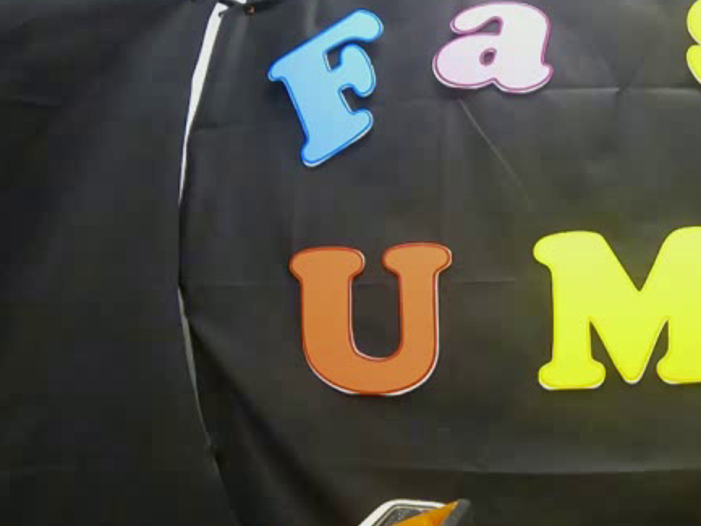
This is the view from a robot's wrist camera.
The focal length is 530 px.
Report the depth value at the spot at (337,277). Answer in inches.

37.4 inches, roughly.

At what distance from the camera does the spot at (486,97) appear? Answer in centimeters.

The spot at (486,97) sits about 87.9 centimeters away.

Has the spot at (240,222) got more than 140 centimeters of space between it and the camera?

No.

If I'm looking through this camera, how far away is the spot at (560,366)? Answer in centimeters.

Its depth is about 77.6 centimeters.

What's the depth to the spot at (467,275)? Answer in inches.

The depth is 33.7 inches.

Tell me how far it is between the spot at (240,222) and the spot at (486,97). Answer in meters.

It comes to 0.539 meters.

